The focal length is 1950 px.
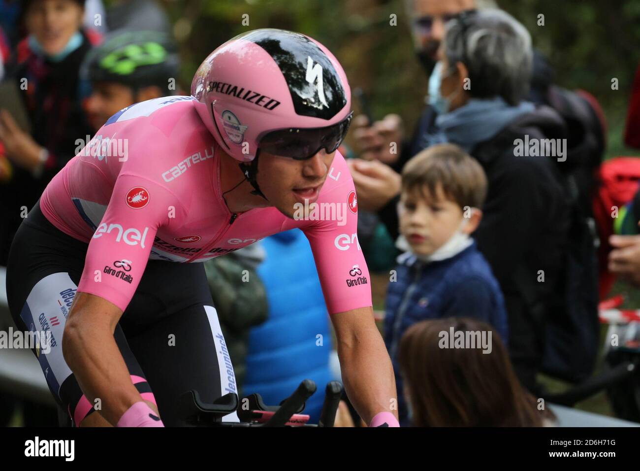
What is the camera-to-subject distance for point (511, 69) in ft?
36.8

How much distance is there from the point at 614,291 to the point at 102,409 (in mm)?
11307

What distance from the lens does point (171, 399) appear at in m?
7.73

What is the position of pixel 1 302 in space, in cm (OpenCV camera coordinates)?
(-203, 43, 1241)

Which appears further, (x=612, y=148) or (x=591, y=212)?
(x=612, y=148)

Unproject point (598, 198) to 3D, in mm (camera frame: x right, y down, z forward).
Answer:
(1816, -242, 12672)

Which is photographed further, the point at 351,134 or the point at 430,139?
the point at 351,134

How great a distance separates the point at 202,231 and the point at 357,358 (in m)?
0.73

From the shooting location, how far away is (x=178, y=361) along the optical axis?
7.83 m

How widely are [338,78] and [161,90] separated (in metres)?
6.28

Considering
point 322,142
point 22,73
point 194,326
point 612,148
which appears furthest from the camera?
point 612,148

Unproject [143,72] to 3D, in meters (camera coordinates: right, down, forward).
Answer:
(-1.13, -1.04, 12.41)

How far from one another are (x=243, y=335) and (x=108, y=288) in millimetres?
3703

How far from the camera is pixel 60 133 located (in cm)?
1385

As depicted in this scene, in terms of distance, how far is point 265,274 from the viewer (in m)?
9.91

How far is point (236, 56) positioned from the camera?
643cm

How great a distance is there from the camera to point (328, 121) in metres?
6.25

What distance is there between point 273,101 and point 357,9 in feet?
73.3

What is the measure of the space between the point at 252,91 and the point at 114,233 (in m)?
0.64

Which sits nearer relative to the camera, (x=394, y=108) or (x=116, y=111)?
(x=116, y=111)

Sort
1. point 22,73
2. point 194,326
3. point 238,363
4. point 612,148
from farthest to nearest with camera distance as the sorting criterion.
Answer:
point 612,148 → point 22,73 → point 238,363 → point 194,326

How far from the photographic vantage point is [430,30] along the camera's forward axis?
504 inches

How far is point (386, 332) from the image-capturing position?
10.6 m
